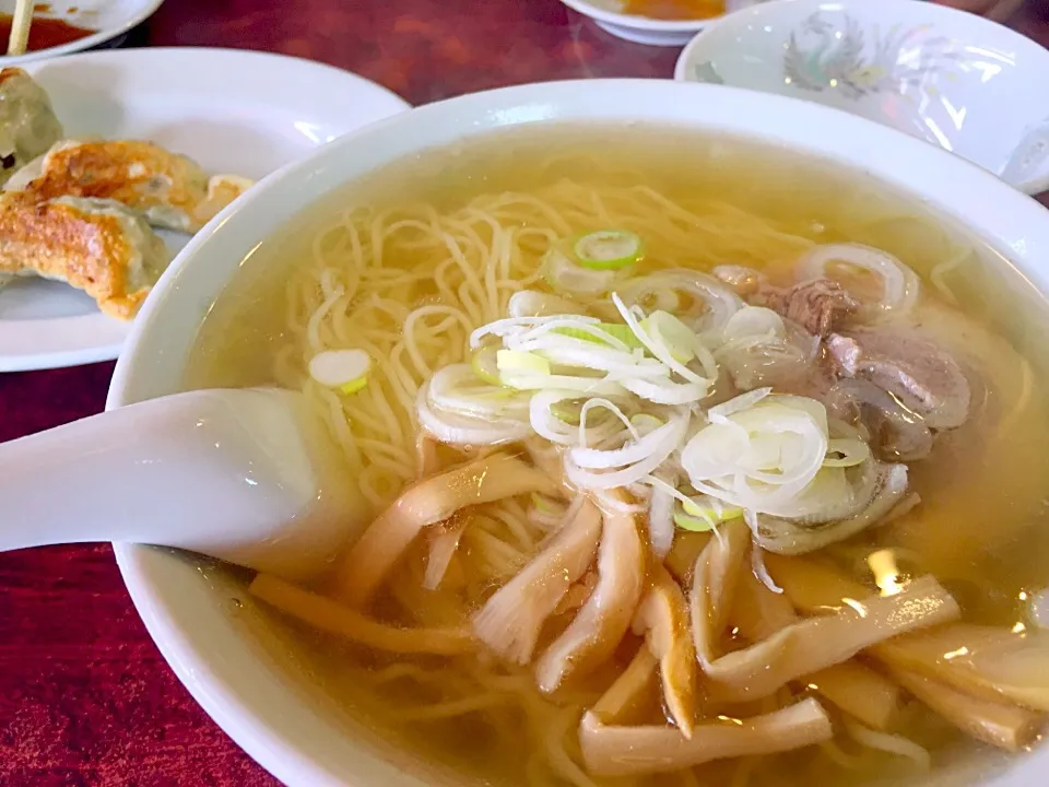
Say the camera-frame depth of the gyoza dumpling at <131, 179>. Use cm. 37.7
